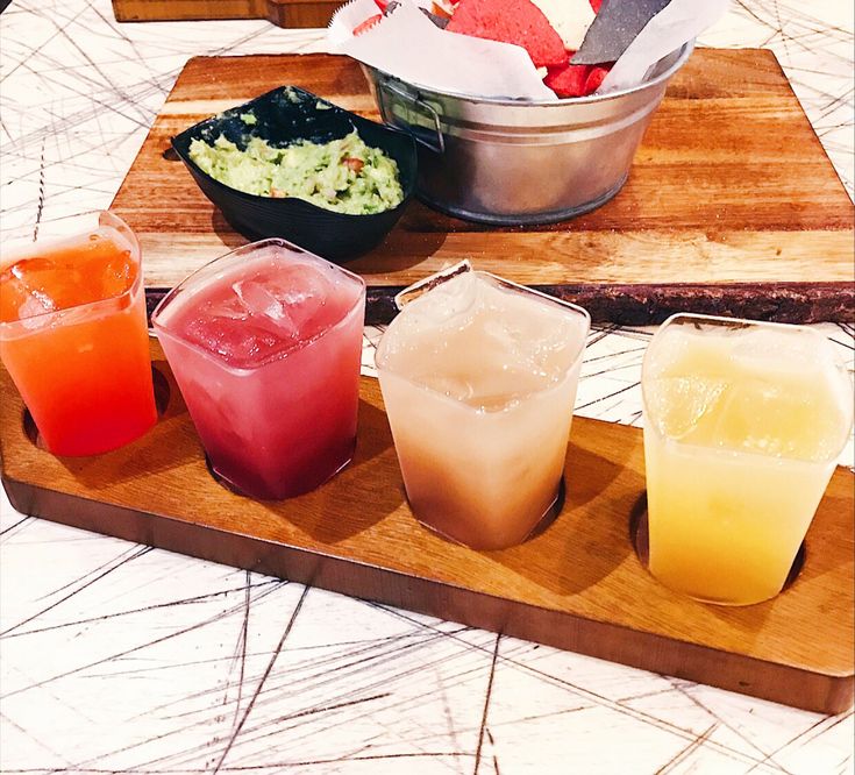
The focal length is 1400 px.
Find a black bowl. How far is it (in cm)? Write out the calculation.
Position in the image: (293, 212)
Endpoints: (184, 130), (403, 210)
Span in pixels = √((403 − 184)² + (210 − 130)²) = 233 px
True span ≈ 9.9 cm
Distance from the camera = focal length × true span ÷ span in pixels = 1400 × 9.9 ÷ 233 = 59.5 cm
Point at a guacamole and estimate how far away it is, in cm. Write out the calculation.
Position in the image: (306, 172)
Endpoints: (190, 156), (399, 184)
Span in pixels = √((399 − 190)² + (184 − 156)²) = 211 px
True span ≈ 9.1 cm
Distance from the camera = focal length × true span ÷ span in pixels = 1400 × 9.1 ÷ 211 = 60.4 cm
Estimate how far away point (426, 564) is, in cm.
46.2
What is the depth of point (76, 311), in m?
0.47
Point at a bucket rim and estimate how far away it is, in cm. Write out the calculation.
Position in the image: (549, 104)
Endpoints: (363, 66), (686, 59)
Span in pixels = √((686 − 363)² + (66 − 59)²) = 323 px
True span ≈ 13.6 cm
Distance from the camera = focal length × true span ÷ span in pixels = 1400 × 13.6 ÷ 323 = 58.9 cm
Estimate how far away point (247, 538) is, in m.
0.47
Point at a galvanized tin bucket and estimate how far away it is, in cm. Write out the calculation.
Position in the image: (521, 146)
Endpoints: (386, 122), (640, 141)
Span in pixels = √((640 − 386)² + (141 − 122)²) = 255 px
True span ≈ 11.0 cm
Distance from the camera = focal length × true span ÷ span in pixels = 1400 × 11.0 ÷ 255 = 60.4 cm
